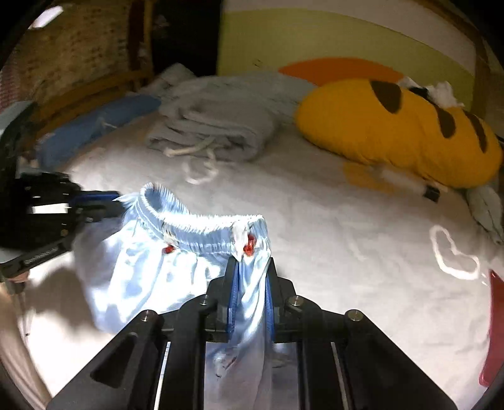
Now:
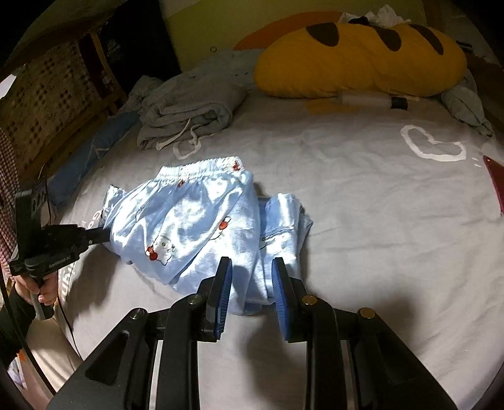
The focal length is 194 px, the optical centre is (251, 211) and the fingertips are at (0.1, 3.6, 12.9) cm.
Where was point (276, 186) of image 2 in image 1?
[300, 279]
